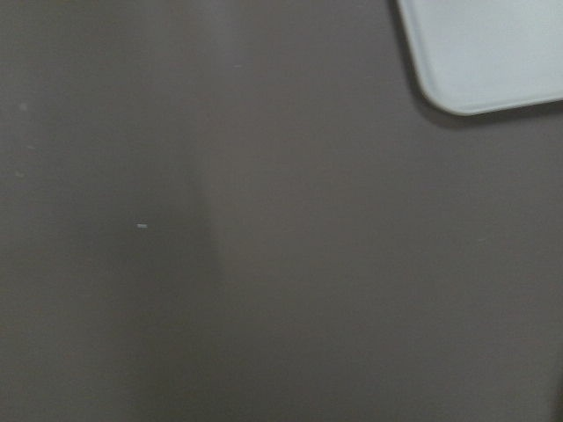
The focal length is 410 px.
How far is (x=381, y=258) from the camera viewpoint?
1.032 feet

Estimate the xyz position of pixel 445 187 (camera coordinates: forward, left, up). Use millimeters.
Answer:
(320, -128, 20)

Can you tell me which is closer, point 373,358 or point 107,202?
point 373,358

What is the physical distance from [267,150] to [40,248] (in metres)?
0.201

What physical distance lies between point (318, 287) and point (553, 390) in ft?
0.611

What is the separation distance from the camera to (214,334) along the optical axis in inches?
12.37

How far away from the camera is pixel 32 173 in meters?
0.342

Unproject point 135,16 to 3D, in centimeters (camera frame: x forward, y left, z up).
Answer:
(35.5, 12.7, 17.2)

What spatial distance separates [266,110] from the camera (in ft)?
1.106

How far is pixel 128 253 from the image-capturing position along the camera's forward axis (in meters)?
0.328

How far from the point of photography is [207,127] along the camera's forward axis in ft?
1.110

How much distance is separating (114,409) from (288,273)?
0.550 feet

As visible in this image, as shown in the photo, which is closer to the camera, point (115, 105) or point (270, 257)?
point (270, 257)

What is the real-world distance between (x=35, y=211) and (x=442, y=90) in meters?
0.347

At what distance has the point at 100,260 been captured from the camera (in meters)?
0.328

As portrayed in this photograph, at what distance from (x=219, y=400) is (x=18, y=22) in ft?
1.204

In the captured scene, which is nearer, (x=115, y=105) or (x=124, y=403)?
(x=124, y=403)

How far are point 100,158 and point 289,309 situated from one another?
19.9 cm

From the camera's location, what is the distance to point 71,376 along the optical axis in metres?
0.317

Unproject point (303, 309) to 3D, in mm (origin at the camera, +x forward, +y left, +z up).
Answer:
(313, -17, -74)

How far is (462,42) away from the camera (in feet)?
1.102
